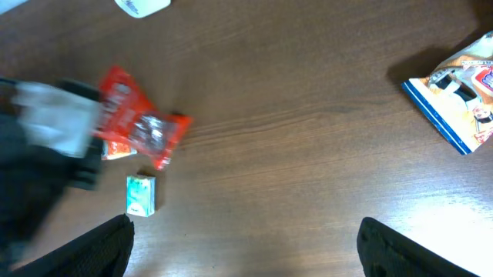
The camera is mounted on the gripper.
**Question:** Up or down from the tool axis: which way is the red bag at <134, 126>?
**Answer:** Down.

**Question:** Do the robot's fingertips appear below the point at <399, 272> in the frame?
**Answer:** No.

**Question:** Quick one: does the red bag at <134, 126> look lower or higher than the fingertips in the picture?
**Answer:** Higher.

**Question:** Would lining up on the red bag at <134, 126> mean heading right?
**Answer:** No.

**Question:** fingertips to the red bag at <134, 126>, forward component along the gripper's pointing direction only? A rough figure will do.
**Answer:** About 0.31 meters.

